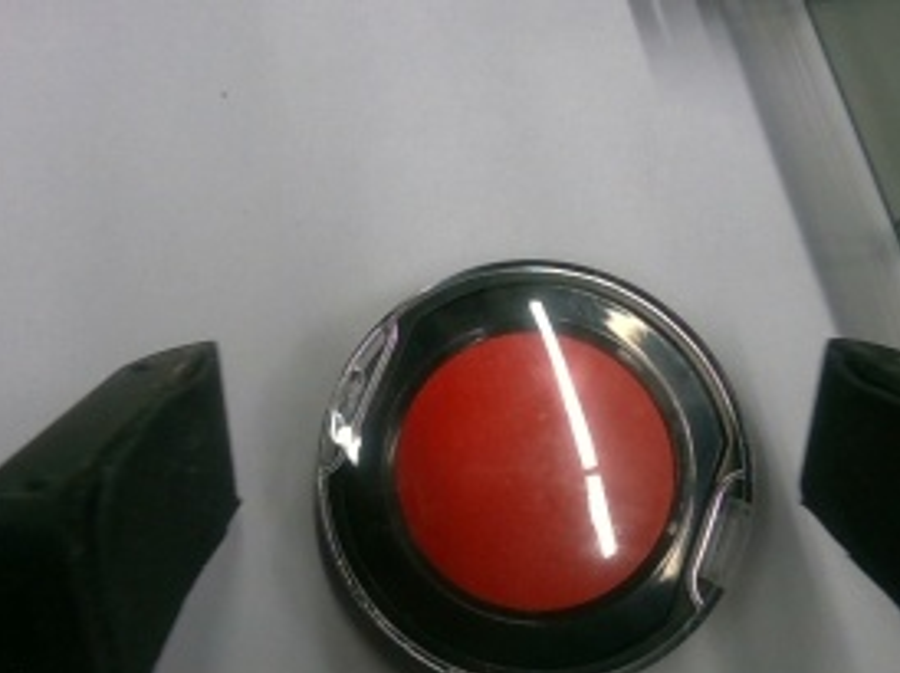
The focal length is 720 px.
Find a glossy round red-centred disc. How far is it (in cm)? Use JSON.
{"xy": [537, 451], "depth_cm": 10.1}
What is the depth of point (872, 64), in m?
0.11
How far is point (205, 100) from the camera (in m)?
0.12
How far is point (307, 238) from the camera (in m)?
0.12
